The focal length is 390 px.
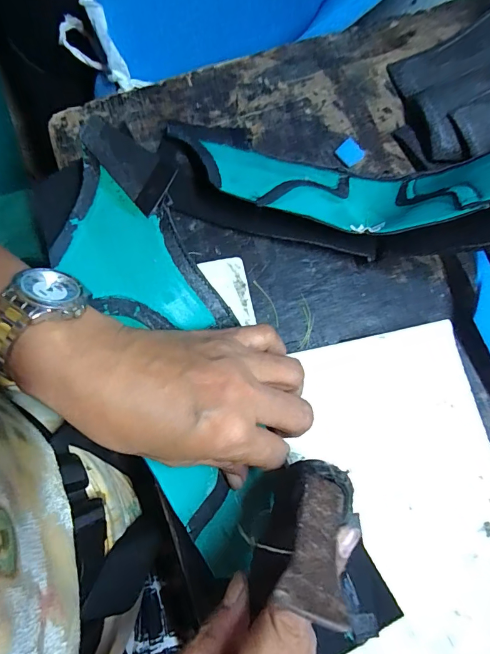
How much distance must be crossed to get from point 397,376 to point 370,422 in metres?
0.038

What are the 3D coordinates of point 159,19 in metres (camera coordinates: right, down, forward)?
(-0.090, -0.322, 0.408)

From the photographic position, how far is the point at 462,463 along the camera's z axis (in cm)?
25.6

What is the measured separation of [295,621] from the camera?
0.157 metres

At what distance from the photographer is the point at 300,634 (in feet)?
0.514

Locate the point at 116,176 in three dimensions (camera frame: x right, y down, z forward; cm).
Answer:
(-7.8, -9.2, 23.6)

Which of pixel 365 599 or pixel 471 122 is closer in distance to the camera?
pixel 365 599

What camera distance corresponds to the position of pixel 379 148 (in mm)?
338

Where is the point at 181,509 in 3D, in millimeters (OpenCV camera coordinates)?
(-38, 110, 235)

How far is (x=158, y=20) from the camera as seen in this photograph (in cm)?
40.9

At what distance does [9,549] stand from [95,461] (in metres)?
0.136

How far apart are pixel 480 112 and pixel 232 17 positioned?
0.897ft

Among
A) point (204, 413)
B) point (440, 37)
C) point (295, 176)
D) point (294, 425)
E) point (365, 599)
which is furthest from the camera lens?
point (440, 37)

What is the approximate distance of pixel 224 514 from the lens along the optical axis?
238 mm

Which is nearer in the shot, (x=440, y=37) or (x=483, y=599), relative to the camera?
(x=483, y=599)

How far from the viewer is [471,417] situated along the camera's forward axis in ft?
0.862

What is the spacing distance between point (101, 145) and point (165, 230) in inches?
2.59

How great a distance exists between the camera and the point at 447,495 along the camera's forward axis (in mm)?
251

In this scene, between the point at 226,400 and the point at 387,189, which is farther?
the point at 387,189

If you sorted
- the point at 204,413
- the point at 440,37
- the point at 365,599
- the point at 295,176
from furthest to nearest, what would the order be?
the point at 440,37
the point at 295,176
the point at 365,599
the point at 204,413

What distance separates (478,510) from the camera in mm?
249

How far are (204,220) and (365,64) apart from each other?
0.712 feet

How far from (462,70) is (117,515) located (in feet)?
1.529
